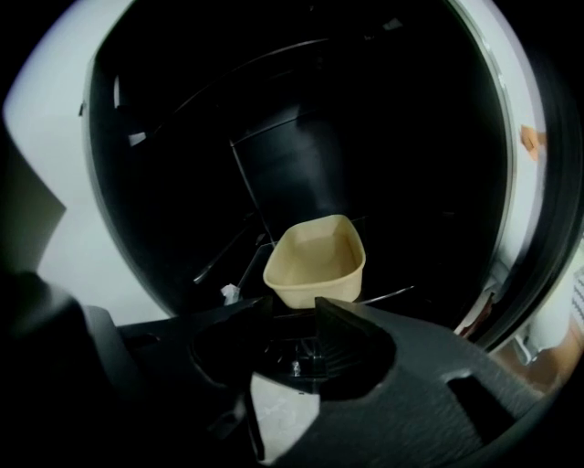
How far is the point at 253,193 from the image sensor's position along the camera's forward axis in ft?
1.170

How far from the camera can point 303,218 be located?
36.9 cm

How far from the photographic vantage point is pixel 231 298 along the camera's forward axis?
18.2cm

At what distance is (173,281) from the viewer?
12.5 centimetres

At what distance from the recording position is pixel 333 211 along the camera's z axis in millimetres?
356
